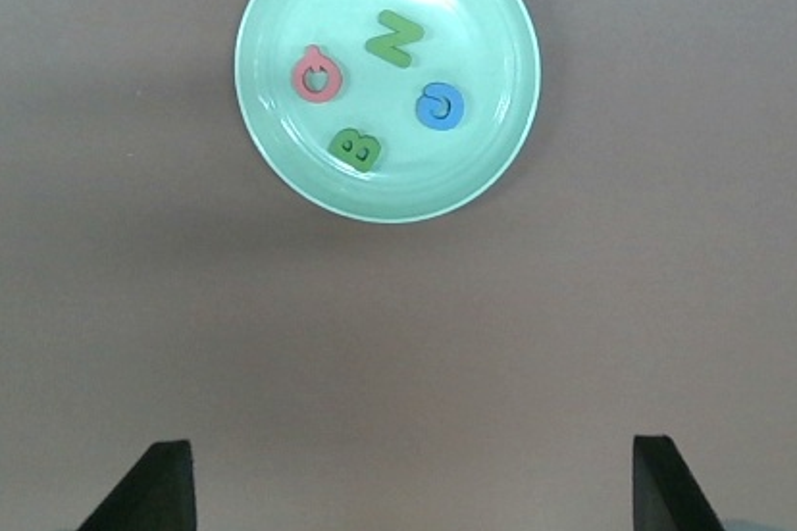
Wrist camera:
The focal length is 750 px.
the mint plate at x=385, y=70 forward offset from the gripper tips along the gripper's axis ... 14.0 inches.
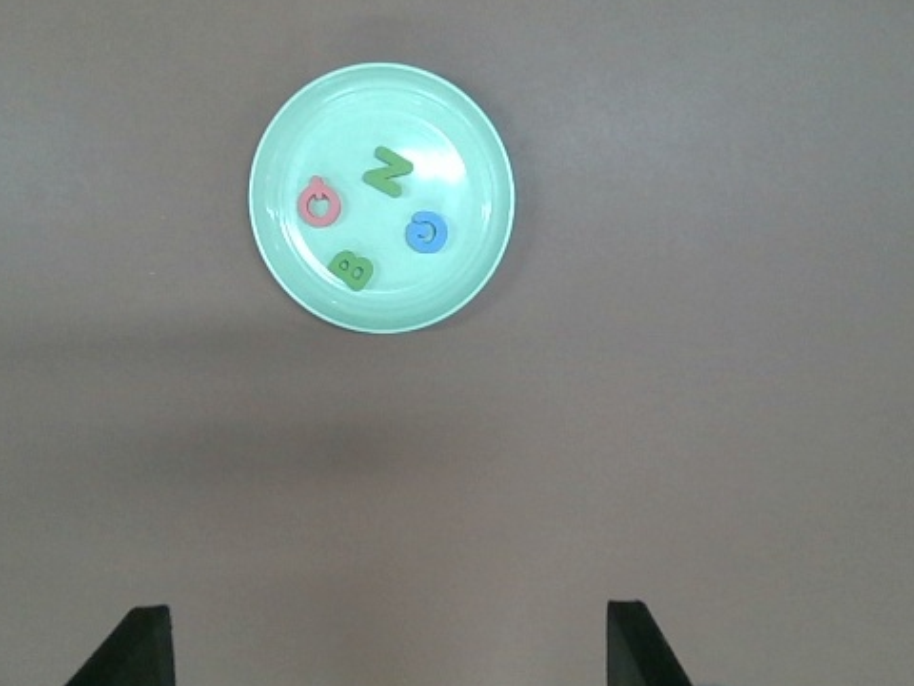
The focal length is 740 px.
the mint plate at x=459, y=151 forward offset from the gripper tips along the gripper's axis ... 16.5 inches.
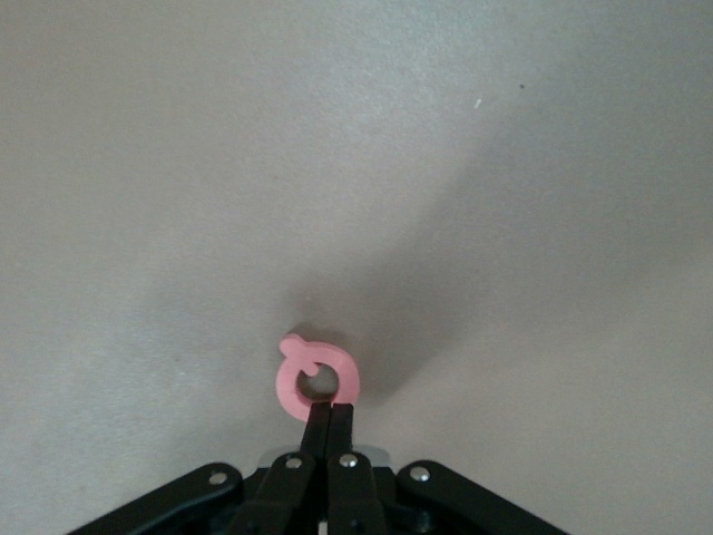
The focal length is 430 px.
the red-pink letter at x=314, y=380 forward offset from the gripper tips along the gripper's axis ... 0.5 inches.
